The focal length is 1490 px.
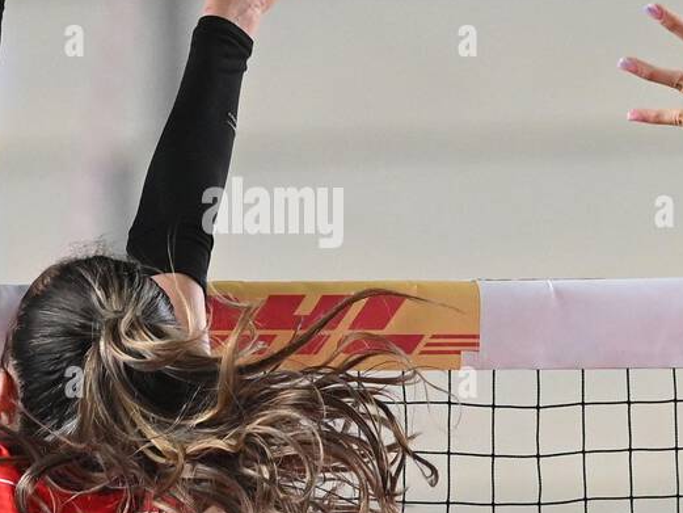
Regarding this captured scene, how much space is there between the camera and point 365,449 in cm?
194

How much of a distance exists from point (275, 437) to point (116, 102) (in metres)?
5.48

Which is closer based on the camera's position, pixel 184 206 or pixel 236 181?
pixel 184 206

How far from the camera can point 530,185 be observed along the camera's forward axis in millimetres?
7270

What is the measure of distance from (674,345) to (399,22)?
4688 millimetres

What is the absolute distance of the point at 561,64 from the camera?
289 inches

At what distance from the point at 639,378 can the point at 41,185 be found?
3.07 metres

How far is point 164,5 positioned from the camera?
710 cm

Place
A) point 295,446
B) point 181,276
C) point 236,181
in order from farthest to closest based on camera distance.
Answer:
point 236,181 > point 181,276 > point 295,446

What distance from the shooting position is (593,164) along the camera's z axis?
7321mm

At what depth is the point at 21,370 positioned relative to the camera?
190 centimetres

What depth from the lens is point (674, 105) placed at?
7370mm

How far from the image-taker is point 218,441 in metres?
1.74

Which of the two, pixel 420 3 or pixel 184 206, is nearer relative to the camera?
pixel 184 206

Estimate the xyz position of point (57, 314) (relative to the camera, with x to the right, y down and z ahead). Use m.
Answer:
(-0.37, 0.07, 1.89)

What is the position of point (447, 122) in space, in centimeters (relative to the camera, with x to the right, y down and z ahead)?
(51, -65, 726)

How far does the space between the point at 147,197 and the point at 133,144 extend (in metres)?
4.84

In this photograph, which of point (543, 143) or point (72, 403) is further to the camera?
point (543, 143)

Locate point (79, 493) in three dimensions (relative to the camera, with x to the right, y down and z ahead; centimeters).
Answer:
(-32, 29, 179)

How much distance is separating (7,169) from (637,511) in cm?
347

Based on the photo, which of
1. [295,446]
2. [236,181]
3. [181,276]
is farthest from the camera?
[236,181]

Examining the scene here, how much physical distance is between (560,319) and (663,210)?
4620 millimetres

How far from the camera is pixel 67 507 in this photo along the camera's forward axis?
1813mm
